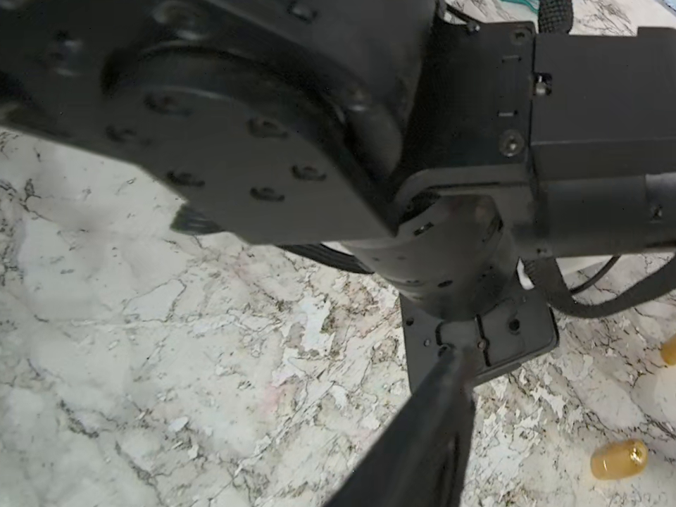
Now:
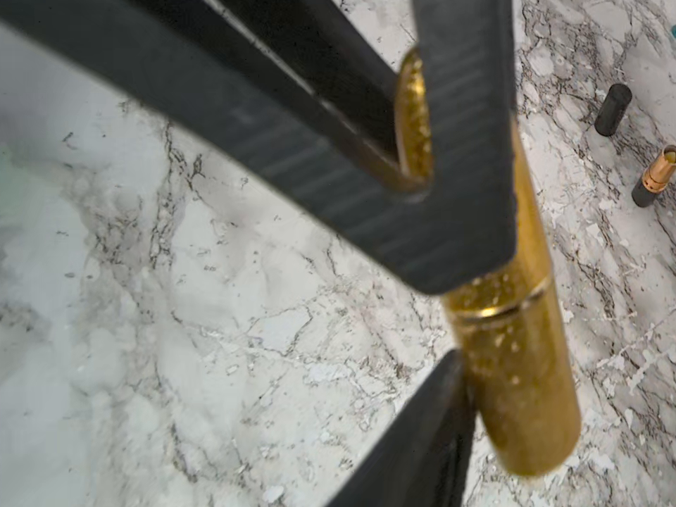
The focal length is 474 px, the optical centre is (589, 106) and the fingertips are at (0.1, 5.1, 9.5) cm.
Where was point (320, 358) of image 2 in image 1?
[201, 314]
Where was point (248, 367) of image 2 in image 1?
[129, 339]
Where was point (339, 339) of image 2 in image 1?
[217, 295]
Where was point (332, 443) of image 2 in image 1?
[227, 374]
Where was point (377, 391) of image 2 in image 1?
[263, 326]
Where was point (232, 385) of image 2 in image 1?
[116, 356]
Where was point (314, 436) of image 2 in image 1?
[209, 373]
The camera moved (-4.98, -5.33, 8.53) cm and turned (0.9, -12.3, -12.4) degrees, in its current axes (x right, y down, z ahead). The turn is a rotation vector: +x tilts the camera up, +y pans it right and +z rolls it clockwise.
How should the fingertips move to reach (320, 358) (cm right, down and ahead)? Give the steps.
Match in image 1: (201, 314)
Lens distortion: small
With the camera's turn undone = (201, 314) rotated by (-0.9, 12.3, 12.4) degrees = (316, 227)
Shift in y = 227 − 358 = -131 px
Pixels from centre = 227 − 106 = 121 px
Depth = (focal length × move down − pixels from centre × move ahead) ÷ shift = (474 × (-5.33) − 121 × 8.53) ÷ (-131) = (-2526.42 − 1032.13) ÷ (-131) = -3558.55 ÷ (-131) = 27.2 cm
Right of the camera ≈ -15.5 cm
Down from the camera ≈ 13.5 cm
From the fingertips = (right, down, depth) − fingertips = (-15.5, 13.5, 27.2) − (0.1, 5.1, 9.5) = (-15.6, 8.4, 17.7) cm
Between the fingers? no
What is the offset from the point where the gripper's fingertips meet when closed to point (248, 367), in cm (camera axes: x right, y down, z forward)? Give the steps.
Match in image 1: (129, 339)
Lens distortion: small
With the camera's turn undone = (129, 339) rotated by (-0.9, 12.3, 12.4) degrees = (261, 231)
Shift in y = 231 − 367 = -136 px
Pixels from centre = 231 − 106 = 125 px
Depth = (focal length × move down − pixels from centre × move ahead) ÷ shift = (474 × (-5.33) − 125 × 8.53) ÷ (-136) = (-2526.42 − 1066.25) ÷ (-136) = -3592.67 ÷ (-136) = 26.4 cm
Right of the camera ≈ -19.1 cm
Down from the camera ≈ 13.6 cm
From the fingertips = (right, down, depth) − fingertips = (-19.1, 13.6, 26.4) − (0.1, 5.1, 9.5) = (-19.2, 8.5, 16.9) cm
Between the fingers? no
